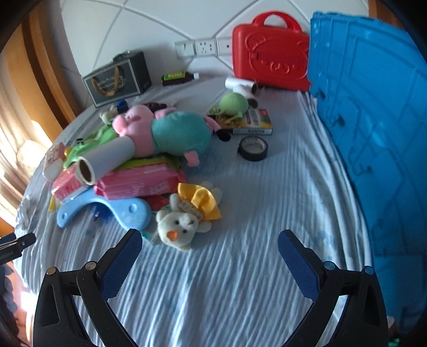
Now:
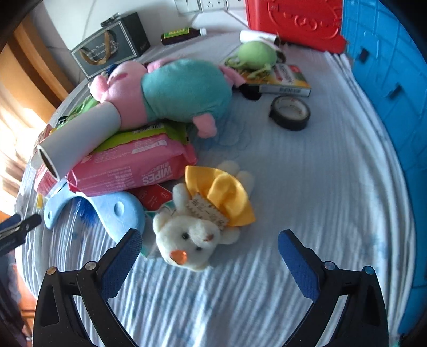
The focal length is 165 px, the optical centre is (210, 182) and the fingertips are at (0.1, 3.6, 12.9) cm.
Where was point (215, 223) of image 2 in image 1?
[196, 217]
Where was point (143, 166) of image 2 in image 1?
[151, 182]
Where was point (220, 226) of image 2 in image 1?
[198, 219]
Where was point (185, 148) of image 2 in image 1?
[178, 173]
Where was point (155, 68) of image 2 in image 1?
[161, 116]
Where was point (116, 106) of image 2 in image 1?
[133, 140]
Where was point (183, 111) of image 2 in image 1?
[178, 148]
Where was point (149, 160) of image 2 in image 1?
[155, 178]
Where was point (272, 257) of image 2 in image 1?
[235, 243]
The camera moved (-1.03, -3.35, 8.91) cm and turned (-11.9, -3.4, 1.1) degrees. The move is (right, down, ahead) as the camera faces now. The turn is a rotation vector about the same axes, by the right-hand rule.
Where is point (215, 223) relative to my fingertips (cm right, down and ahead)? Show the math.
Match in image 1: (196, 217)
Lens distortion: small
Without the rotation = (196, 217) rotated by (11.9, 3.4, -1.1) degrees = (206, 182)
Shift in y = 182 - 223 = -41 px
Pixels from centre = 182 - 182 = 0 px
Depth = (focal length * move down - pixels from centre * move ahead) / shift = (165 * (-3.35) - 0 * 8.91) / (-41) = (-552.75 - 0) / (-41) = -552.75 / (-41) = 13.5 cm
Right of the camera ≈ 0.5 cm
Down from the camera ≈ 3.5 cm
From the fingertips = (right, down, depth) - fingertips = (0.5, 3.5, 13.5) - (0.1, 3.6, 12.9) = (0.4, -0.1, 0.6) cm
Between the fingers? maybe
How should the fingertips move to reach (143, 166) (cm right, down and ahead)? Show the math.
Match in image 1: (151, 182)
Lens distortion: too large to triangulate
Depth ≈ 15.0 cm
Right of the camera ≈ -6.5 cm
Down from the camera ≈ -1.5 cm
From the fingertips = (right, down, depth) - fingertips = (-6.5, -1.5, 15.0) - (0.1, 3.6, 12.9) = (-6.6, -5.1, 2.1) cm
Between the fingers? no
